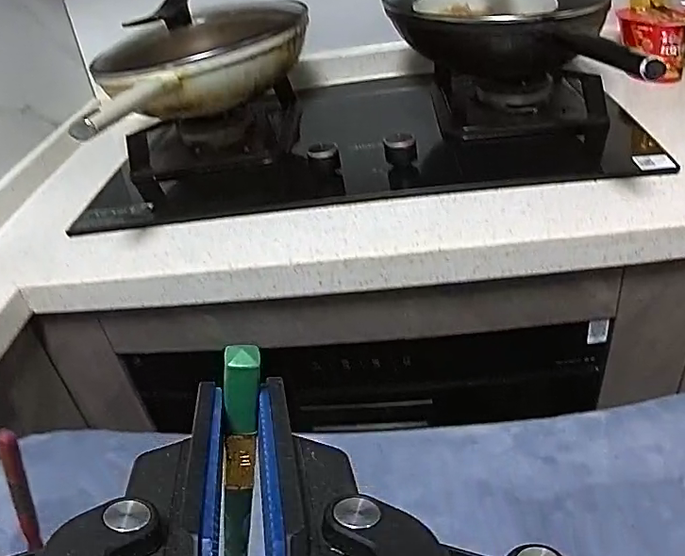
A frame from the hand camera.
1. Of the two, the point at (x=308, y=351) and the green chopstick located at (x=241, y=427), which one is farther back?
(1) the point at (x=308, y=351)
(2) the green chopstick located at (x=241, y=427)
1
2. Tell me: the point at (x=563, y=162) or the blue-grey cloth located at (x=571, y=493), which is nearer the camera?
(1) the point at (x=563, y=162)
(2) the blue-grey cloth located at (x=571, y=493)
2
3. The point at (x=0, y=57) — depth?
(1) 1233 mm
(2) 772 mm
2
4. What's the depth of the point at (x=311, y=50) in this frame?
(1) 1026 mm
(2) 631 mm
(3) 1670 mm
1
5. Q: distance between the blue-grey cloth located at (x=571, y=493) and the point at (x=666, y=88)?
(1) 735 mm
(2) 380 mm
1
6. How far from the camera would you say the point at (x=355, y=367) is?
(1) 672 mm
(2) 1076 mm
1
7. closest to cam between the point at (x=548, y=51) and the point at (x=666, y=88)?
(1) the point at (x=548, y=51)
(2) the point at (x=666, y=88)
1
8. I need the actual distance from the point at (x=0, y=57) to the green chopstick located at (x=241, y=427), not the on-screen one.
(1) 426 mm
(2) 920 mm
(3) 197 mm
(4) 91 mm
2
